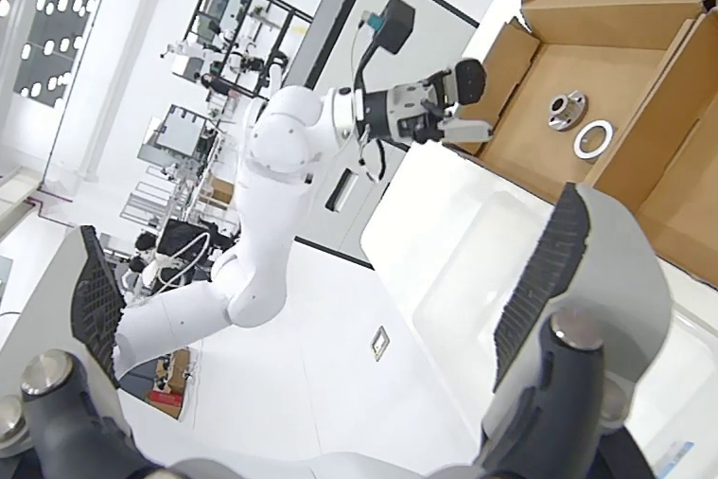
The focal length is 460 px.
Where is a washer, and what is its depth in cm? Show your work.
Location: (600, 125)
Edges: (576, 155), (609, 123)
Span in pixels = sqrt((609 - 576)**2 + (155 - 123)**2) = 46 px
Physical span ~ 5.3 cm
Distance = focal length * physical span / span in pixels = 460 * 5.3 / 46 = 53.0 cm
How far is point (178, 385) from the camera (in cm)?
482.4
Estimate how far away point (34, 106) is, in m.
5.586
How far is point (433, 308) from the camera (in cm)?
56.2
